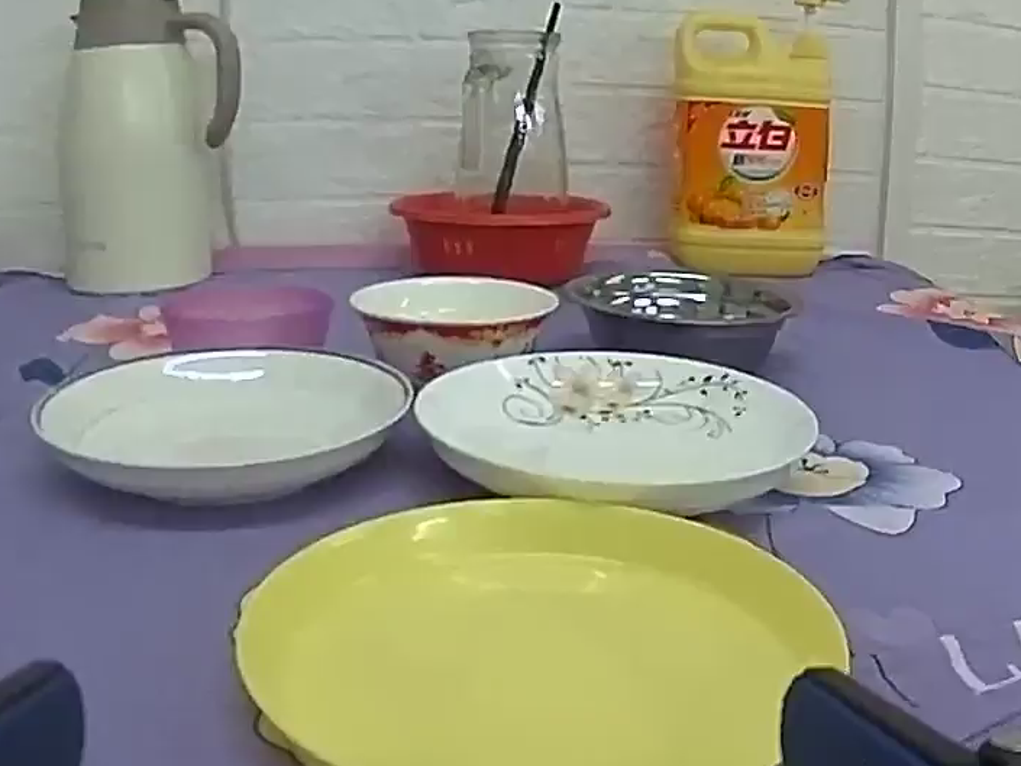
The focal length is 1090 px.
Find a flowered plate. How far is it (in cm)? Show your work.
Pixel: (591, 426)
Endpoints: (416, 405), (807, 451)
Apparent span = sqrt((807 - 416)**2 + (451 - 405)**2) = 394 px
Real span ~ 17.5 cm
Depth = focal length * real span / apparent span = 1090 * 17.5 / 394 = 48.4 cm
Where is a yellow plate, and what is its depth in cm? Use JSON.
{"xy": [501, 675], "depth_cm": 32.4}
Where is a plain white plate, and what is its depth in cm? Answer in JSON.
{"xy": [196, 426], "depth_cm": 51.9}
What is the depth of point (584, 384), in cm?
55.8
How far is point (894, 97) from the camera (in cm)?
102.6
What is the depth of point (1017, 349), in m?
0.68
